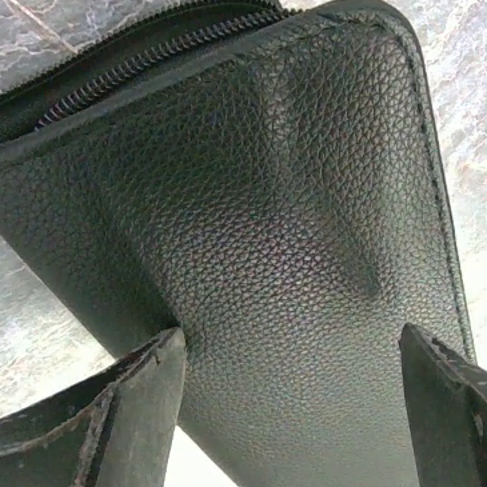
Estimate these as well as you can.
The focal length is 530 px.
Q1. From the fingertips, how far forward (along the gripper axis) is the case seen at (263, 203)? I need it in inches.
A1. 0.6 inches from the fingertips.

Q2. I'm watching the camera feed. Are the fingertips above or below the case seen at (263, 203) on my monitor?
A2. The fingertips appear below the case seen at (263, 203) in the picture.

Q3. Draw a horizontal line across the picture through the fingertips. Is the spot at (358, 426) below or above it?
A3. In the picture, the spot at (358, 426) is below the fingertips.

